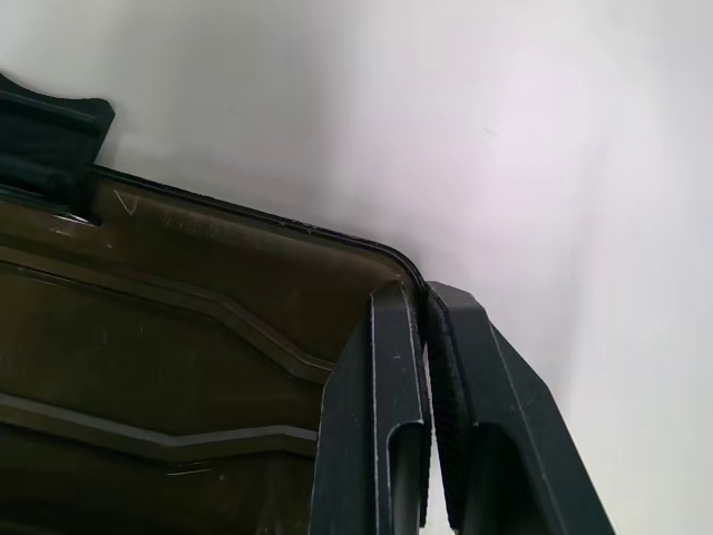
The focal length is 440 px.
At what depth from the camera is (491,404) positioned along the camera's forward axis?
61mm

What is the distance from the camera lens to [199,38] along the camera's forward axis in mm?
109

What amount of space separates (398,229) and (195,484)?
3.02 inches

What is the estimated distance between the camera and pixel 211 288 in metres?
0.101

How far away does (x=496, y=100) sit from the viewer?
0.371 ft

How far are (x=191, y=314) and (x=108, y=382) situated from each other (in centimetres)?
2.5

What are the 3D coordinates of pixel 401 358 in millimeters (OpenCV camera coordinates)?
(8, 14, 68)

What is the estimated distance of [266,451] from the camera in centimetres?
10.1

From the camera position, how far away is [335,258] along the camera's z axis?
0.103 metres

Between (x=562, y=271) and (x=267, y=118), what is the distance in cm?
8.3

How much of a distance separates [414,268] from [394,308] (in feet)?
0.089

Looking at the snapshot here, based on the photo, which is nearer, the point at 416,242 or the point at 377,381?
the point at 377,381

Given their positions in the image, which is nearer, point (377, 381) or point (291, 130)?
point (377, 381)

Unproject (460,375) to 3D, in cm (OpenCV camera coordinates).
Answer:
(1.6, 1.6, 6.5)

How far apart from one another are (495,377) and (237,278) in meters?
0.061

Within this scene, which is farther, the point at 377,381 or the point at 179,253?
the point at 179,253

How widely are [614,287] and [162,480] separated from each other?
0.120 m

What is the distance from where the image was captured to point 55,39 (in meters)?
0.107

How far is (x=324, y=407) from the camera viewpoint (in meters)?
0.062

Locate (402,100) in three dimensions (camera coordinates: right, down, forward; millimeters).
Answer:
(13, -42, 112)

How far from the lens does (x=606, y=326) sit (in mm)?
110
